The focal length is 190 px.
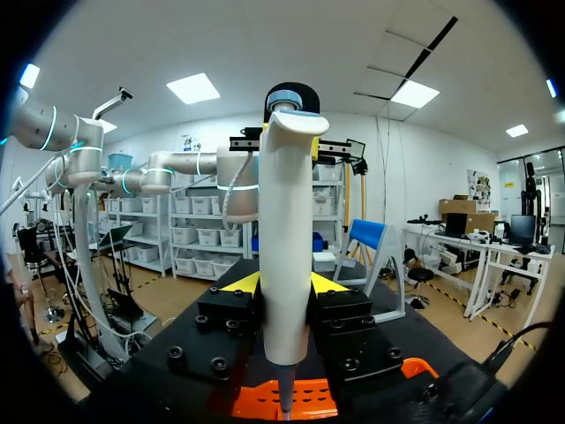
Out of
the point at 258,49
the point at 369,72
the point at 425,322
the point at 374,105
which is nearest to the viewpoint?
the point at 425,322

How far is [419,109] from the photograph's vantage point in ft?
7.011

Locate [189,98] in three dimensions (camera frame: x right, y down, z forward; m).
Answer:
(-1.392, -1.555, 2.079)

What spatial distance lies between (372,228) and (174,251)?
282.6 cm

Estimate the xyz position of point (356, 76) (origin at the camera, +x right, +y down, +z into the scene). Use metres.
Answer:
(0.853, -1.593, 1.750)

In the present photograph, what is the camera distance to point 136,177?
64.3cm

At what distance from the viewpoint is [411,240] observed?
2528 millimetres

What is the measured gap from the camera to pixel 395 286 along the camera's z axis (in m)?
2.040

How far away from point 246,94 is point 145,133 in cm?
249.6

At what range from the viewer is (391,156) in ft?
8.825

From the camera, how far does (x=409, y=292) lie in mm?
1771

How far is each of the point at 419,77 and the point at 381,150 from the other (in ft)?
4.728

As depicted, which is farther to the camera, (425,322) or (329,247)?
(329,247)

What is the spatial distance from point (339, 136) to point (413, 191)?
5.227 feet

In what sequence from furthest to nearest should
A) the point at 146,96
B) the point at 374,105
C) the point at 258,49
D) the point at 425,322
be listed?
the point at 374,105, the point at 146,96, the point at 258,49, the point at 425,322

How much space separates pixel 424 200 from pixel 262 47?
3.325m

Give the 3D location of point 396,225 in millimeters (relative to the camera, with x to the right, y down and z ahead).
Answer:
(1807, 307, 2659)

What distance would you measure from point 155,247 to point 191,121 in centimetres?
235.1

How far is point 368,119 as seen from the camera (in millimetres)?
2711

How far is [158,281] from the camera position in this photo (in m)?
2.050

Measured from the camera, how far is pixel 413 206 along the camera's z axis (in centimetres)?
265.4

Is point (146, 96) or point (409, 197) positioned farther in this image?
point (409, 197)

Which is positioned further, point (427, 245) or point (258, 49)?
point (427, 245)
